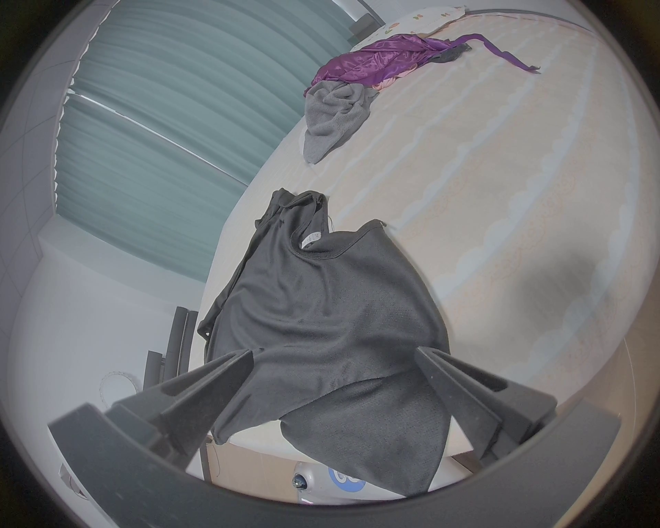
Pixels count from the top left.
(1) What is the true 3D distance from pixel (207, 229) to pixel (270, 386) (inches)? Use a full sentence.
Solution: Taking depth into account, pixel (207, 229) and pixel (270, 386) are 81.4 inches apart.
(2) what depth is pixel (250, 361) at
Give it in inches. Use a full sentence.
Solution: From where the picture was taken, pixel (250, 361) is about 3.5 inches away.
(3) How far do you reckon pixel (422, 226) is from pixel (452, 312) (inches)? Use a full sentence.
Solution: Between pixel (422, 226) and pixel (452, 312), the distance is 3.1 inches.
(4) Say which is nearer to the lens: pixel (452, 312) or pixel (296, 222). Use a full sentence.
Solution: Of the two, pixel (452, 312) and pixel (296, 222), the one nearest the camera is pixel (452, 312).
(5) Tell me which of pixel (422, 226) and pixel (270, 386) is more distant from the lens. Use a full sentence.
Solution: Of pixel (422, 226) and pixel (270, 386), the one farther from the camera is pixel (270, 386).
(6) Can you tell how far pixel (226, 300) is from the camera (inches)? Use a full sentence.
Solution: From the viewpoint of this photo, pixel (226, 300) is 18.3 inches away.
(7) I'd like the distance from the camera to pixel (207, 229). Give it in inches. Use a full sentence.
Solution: In this image, the depth of pixel (207, 229) is roughly 67.8 inches.
